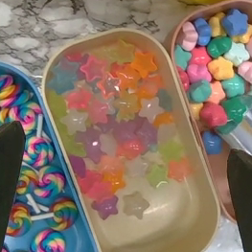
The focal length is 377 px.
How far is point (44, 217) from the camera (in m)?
0.30
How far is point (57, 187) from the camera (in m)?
0.30
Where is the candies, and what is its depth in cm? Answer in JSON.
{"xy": [221, 70], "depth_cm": 32.7}
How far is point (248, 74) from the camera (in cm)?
33.2
